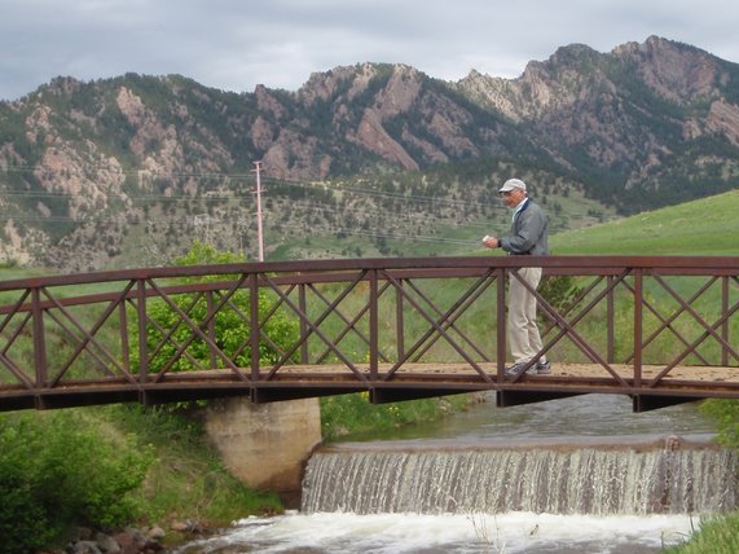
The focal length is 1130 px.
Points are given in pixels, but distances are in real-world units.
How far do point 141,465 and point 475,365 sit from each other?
31.8 ft

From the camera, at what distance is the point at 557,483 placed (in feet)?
69.1

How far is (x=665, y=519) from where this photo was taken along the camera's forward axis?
19.8m

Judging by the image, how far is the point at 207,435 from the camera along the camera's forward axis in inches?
1009

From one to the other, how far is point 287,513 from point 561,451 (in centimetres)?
602

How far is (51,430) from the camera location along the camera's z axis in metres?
21.7

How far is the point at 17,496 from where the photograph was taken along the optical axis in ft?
65.2

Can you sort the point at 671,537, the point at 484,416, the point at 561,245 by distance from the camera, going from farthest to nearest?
the point at 561,245 → the point at 484,416 → the point at 671,537

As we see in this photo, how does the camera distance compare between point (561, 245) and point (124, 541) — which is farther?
point (561, 245)

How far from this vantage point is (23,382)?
16555mm

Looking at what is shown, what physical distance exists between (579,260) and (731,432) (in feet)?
29.3

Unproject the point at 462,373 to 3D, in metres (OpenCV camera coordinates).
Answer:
(1.24, 1.29, 15.00)

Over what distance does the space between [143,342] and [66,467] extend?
6.04 meters

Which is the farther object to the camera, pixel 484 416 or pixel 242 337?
pixel 484 416

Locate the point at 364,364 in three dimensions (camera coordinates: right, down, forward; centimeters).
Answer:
(-10, 193, 2496)

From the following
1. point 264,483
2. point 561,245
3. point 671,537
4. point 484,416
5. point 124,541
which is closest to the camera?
point 671,537

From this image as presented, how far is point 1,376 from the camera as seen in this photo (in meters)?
26.8

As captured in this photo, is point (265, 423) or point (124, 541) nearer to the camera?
point (124, 541)

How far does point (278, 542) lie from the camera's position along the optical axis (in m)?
21.0

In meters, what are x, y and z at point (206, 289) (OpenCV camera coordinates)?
(-2.39, 0.19, 16.97)

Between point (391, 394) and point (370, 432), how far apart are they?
15.7 meters

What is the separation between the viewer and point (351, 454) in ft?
79.4

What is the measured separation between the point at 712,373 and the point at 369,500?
9.82 metres
